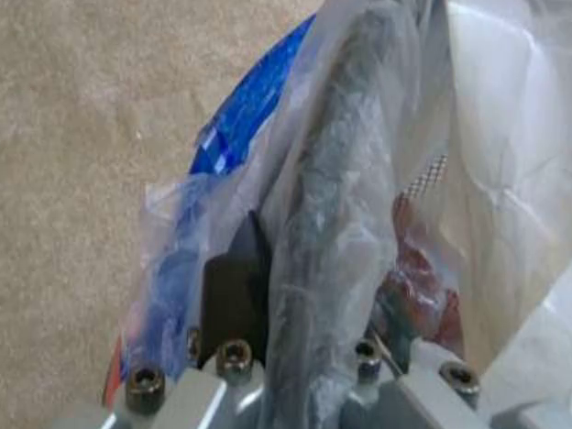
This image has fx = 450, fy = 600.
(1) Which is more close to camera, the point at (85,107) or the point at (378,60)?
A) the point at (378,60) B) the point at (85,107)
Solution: A
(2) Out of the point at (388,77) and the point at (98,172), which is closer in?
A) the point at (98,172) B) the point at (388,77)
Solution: B
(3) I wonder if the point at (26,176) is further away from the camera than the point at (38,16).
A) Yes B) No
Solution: B
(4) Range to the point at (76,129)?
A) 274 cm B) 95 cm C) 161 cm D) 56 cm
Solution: D
